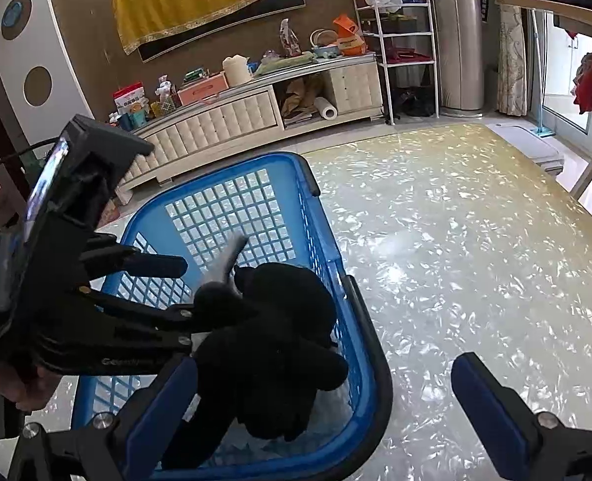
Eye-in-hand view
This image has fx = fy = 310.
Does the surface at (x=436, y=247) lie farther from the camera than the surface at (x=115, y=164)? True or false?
True
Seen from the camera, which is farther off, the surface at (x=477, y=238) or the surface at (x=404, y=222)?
surface at (x=404, y=222)
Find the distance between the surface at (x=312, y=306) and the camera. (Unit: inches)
7.2
